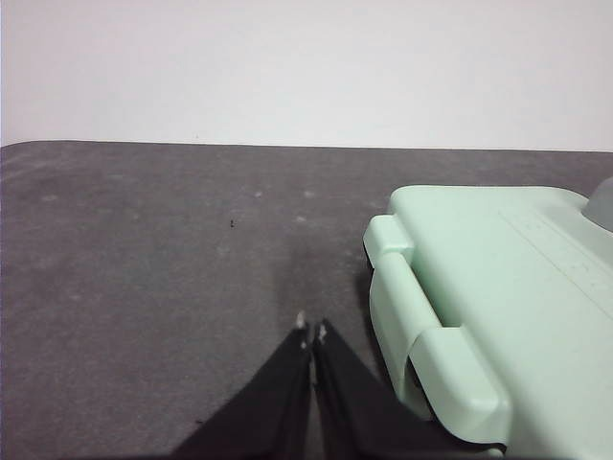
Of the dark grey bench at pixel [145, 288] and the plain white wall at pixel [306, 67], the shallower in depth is the dark grey bench.
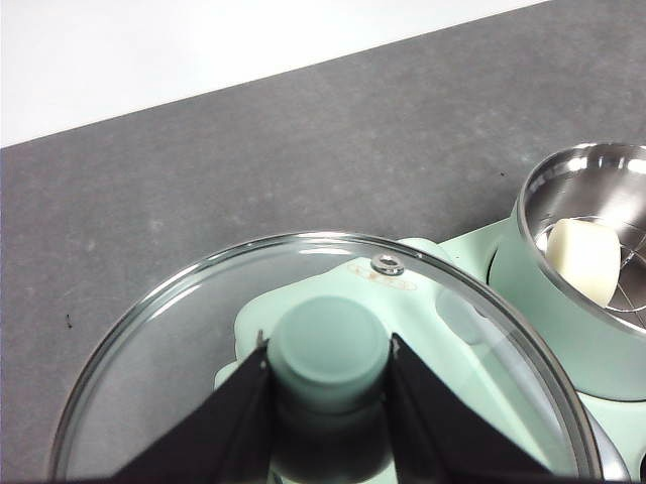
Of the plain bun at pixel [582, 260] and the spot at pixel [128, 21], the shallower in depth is the plain bun at pixel [582, 260].
